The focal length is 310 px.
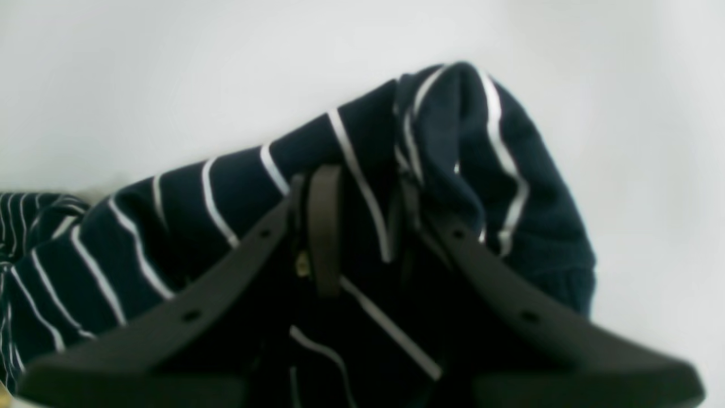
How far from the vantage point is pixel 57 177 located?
0.198 metres

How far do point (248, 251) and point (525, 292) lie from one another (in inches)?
2.45

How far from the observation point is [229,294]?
0.062 metres

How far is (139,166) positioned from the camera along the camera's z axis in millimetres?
168

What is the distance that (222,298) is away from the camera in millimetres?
61

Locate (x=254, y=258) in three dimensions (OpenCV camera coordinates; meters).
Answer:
(-0.026, 0.013, 0.073)

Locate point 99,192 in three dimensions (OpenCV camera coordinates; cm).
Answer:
(-15.5, -0.7, 18.0)

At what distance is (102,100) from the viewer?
0.180 m

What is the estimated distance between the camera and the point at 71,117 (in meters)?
0.192

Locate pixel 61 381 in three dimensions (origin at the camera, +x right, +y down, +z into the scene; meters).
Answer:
(-0.041, 0.024, 0.042)

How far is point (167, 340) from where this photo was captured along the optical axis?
0.050m

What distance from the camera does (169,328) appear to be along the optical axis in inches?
2.09

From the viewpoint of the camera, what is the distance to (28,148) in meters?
0.212

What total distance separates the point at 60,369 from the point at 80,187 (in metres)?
0.197

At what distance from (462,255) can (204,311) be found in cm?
5.5

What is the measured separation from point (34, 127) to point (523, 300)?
304mm

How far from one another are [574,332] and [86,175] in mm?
246

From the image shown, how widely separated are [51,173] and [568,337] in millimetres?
285
